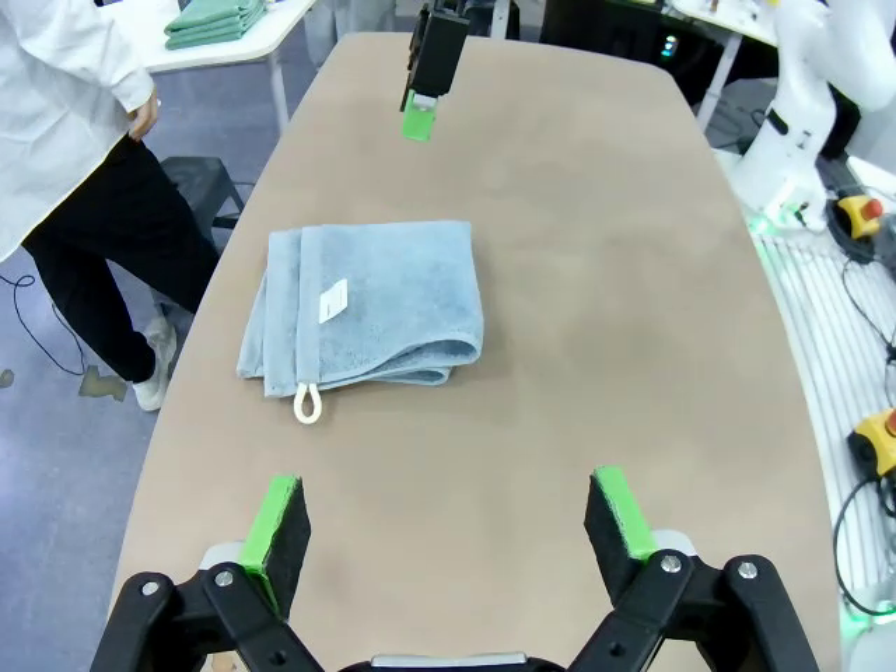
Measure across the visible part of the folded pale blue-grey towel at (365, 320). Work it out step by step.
True size: about 20.9 cm
Opposite edges: (248, 325), (481, 316)
Apparent size = sqrt((481 - 248)^2 + (325 - 316)^2) = 233 px
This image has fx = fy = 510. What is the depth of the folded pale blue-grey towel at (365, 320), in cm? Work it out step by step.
Distance = focal length * true size / apparent size = 510 * 20.9 / 233 = 45.7 cm
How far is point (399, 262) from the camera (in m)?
0.470
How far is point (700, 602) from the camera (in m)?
0.082
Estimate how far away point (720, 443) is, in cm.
39.2
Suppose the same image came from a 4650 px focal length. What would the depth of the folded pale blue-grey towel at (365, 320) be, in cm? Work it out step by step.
Distance = focal length * true size / apparent size = 4650 * 20.9 / 233 = 417.1 cm
